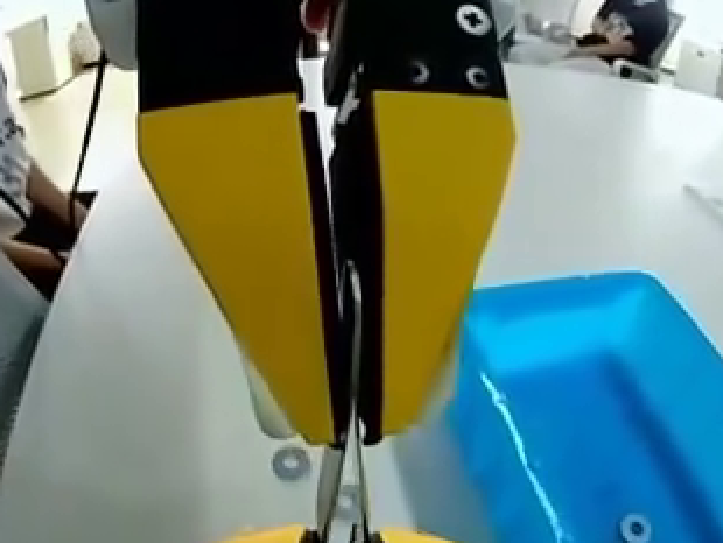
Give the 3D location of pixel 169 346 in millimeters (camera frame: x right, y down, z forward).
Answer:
(-101, 38, 242)

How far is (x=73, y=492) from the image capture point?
16.9 centimetres

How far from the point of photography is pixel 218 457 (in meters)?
0.191

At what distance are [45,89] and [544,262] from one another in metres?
4.344

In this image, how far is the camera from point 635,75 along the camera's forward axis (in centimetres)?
189.1

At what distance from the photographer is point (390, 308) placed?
63mm

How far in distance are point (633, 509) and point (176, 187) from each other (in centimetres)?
21.2

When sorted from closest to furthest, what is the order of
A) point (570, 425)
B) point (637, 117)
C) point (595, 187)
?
point (570, 425) → point (595, 187) → point (637, 117)

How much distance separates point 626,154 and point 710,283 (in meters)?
0.232

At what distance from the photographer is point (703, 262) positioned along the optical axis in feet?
1.078

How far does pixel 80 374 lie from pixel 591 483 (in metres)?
0.252

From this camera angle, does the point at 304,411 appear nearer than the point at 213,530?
Yes

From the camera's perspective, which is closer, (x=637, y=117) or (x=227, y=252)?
(x=227, y=252)

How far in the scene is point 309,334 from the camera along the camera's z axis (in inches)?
2.36

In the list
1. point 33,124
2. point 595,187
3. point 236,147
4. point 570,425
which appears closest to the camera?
point 236,147

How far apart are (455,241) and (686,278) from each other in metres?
0.337

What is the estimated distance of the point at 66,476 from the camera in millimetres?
174

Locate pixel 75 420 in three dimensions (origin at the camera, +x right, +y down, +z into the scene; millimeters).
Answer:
(-137, 69, 199)

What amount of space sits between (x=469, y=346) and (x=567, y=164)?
13.35 inches

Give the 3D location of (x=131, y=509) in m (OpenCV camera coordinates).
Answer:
(-0.093, 0.095, 0.168)

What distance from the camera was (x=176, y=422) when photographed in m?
0.204

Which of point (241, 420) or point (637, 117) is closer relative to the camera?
point (241, 420)

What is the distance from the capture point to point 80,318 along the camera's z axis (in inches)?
10.06
